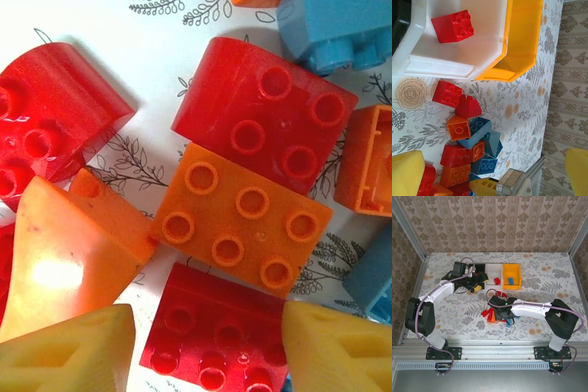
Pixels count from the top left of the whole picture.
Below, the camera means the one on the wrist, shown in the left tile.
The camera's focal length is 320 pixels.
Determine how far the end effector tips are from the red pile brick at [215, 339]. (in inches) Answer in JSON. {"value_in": 0.5}
